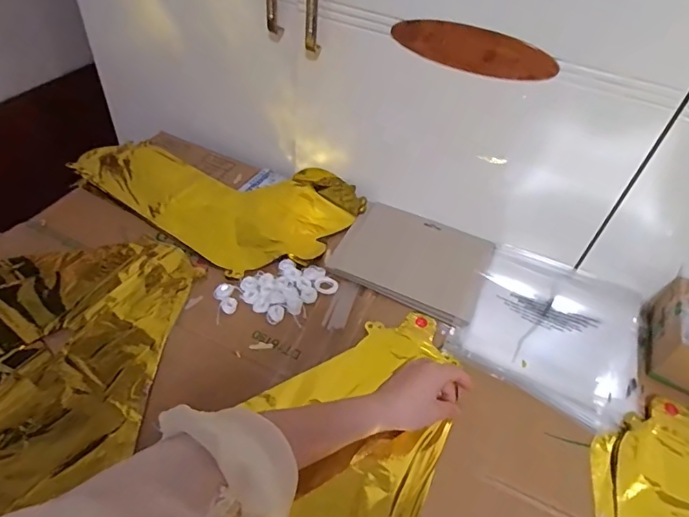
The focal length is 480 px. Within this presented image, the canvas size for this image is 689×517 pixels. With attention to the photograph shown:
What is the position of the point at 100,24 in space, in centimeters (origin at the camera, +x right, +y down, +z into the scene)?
(-46.6, -44.6, 91.8)

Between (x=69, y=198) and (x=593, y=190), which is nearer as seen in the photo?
(x=593, y=190)

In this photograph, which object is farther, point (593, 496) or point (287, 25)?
point (287, 25)

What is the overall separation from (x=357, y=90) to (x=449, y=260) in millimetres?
279

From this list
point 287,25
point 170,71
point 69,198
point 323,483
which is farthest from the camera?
point 170,71

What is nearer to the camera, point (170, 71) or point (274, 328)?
point (274, 328)

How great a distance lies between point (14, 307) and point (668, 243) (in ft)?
2.665

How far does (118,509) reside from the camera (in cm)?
31.3

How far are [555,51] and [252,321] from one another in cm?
53.1

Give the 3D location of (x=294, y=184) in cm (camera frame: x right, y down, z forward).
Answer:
(-8.2, -12.2, 79.7)

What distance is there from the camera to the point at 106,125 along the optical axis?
3.385 ft

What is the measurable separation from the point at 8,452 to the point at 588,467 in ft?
1.933

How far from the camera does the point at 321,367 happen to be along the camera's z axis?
564 millimetres

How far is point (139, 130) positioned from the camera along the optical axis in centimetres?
104.4

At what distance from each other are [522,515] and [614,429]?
0.154 metres

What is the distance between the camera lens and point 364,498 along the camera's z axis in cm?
46.6

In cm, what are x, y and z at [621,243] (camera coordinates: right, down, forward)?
(37.2, -2.0, 64.6)

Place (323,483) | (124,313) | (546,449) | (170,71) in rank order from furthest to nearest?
(170,71) > (124,313) > (546,449) > (323,483)

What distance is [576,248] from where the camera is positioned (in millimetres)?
685

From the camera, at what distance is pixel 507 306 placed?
2.106 feet

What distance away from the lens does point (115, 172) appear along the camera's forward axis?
30.61 inches

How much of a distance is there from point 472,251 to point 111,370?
0.498 meters

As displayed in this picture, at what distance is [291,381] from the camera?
54.8 centimetres
